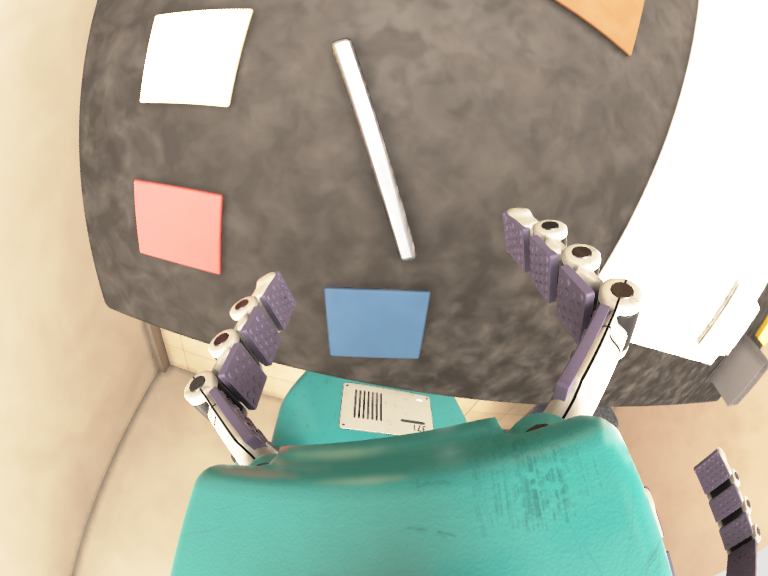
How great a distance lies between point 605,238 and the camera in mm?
296

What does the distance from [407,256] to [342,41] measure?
20.8 cm

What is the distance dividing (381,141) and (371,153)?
0.014 metres

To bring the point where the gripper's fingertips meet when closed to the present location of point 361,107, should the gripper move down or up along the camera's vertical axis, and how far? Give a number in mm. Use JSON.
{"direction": "up", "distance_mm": 133}

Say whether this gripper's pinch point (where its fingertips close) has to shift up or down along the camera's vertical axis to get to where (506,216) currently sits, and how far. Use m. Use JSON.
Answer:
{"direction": "up", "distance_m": 0.019}

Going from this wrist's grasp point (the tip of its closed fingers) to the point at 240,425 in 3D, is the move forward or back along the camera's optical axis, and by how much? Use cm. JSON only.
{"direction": "back", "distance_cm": 7.7}

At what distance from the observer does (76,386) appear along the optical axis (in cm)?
71.6

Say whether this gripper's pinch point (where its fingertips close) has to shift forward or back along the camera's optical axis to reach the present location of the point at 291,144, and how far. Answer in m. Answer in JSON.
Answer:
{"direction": "forward", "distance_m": 0.098}

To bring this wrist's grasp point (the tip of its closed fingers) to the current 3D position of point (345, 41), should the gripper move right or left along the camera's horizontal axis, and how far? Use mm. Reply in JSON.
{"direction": "left", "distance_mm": 35}

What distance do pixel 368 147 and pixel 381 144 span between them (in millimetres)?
11

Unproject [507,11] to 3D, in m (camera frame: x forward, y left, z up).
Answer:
(0.170, -0.111, 0.248)

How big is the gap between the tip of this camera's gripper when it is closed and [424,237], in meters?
0.161

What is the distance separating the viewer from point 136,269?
1.040ft

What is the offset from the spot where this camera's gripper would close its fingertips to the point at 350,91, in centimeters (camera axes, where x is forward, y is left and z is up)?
(5.8, 3.1, 14.6)

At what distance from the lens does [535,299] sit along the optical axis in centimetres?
34.7

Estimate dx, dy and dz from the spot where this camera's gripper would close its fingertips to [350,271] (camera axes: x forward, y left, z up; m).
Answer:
(0.175, 0.040, 0.003)

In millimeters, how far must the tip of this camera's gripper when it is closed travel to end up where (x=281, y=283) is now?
59

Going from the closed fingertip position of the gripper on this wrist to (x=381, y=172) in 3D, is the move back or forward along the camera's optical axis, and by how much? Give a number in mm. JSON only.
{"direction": "forward", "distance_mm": 98}

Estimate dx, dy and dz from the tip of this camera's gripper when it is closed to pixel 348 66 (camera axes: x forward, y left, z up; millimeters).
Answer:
(45, 33, 164)

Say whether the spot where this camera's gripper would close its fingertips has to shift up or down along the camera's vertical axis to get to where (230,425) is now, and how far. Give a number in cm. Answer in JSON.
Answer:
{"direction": "down", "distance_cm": 5.5}
